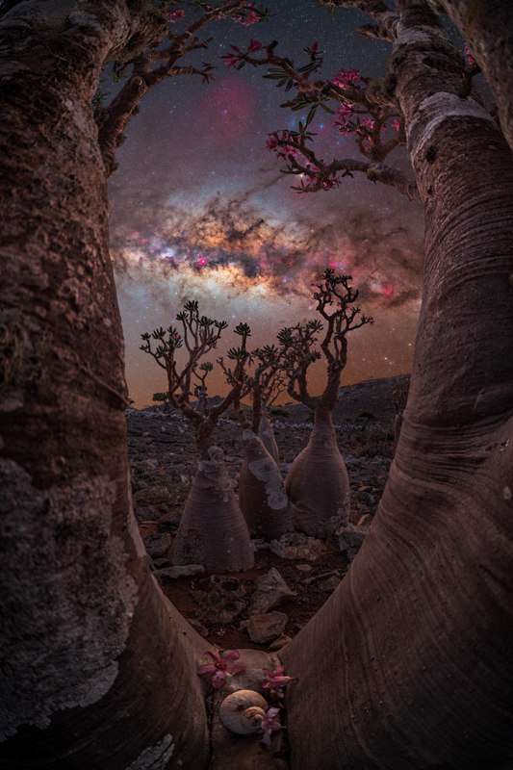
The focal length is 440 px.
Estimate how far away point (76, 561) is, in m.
1.094
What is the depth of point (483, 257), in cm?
122.4
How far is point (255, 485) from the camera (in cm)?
331.6
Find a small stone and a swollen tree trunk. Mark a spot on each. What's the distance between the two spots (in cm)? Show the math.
Small stone: pixel (298, 547), depth ≈ 311.6 cm
Swollen tree trunk: pixel (320, 481), depth ≈ 342.4 cm
Gap across the image ≈ 44.4 cm
Depth gap = 342.4 - 311.6 = 30.8 cm
Straight-line distance = √(gap across the image² + depth gap²) = √(44.4² + 30.8²) = 54.0 cm
